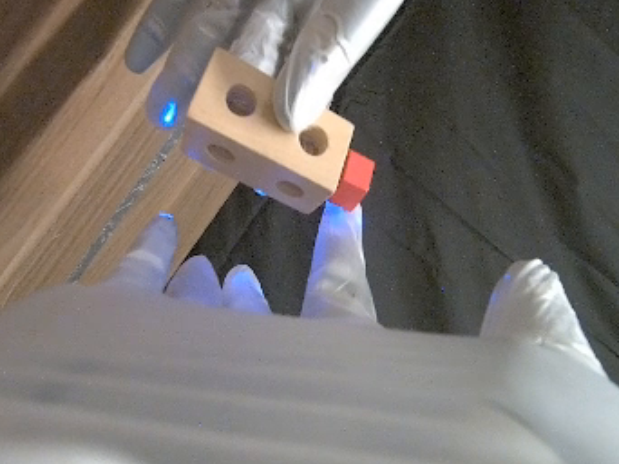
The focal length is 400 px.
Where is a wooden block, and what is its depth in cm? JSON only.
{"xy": [286, 164], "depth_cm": 15.5}
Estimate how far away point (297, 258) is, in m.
0.650
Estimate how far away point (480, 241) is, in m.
0.668
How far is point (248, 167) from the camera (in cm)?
16.3
